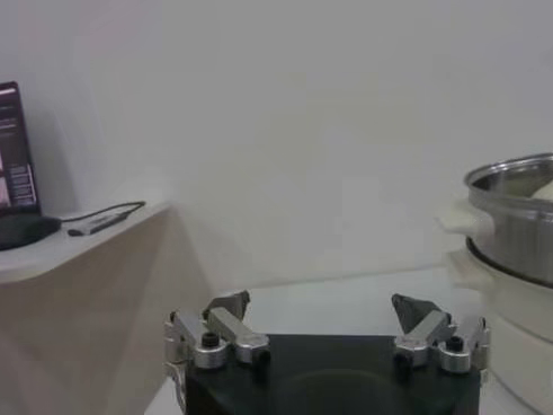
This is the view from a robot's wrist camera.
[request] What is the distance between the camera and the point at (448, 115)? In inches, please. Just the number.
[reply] 24.7
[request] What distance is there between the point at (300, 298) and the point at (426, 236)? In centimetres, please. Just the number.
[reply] 26.5
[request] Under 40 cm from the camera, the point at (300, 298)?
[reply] no
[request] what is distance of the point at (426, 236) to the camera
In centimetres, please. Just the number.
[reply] 68.1
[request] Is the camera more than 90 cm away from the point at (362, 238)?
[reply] no
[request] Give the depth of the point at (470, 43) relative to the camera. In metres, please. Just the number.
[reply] 0.598
